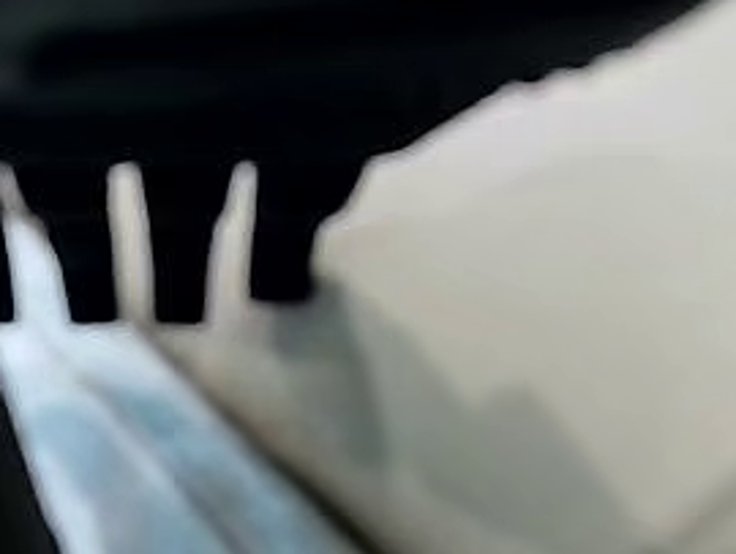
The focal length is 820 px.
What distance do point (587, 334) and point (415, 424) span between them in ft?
0.11

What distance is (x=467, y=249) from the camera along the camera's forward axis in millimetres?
159

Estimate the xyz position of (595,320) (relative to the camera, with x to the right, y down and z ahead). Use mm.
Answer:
(36, 7, 147)

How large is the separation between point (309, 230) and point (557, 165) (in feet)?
0.15

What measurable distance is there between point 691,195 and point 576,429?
4.3 cm

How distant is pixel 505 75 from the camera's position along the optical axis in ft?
0.22

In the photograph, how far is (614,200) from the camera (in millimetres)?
155

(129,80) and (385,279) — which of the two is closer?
(129,80)

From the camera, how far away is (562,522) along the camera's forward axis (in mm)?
144

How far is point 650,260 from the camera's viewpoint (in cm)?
14.9

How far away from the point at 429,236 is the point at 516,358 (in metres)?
0.03

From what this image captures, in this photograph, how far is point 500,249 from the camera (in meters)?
0.16

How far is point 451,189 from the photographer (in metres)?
0.16

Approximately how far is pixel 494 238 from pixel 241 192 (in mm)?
58

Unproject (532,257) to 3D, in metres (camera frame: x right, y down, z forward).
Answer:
(0.027, -0.003, 0.154)

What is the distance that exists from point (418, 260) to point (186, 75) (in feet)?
0.35

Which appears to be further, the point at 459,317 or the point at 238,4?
the point at 459,317

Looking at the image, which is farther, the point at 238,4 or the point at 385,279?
the point at 385,279

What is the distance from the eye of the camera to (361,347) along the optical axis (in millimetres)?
168

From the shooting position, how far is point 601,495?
0.463 ft

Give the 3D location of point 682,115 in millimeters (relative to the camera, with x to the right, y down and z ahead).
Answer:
(52, -27, 160)
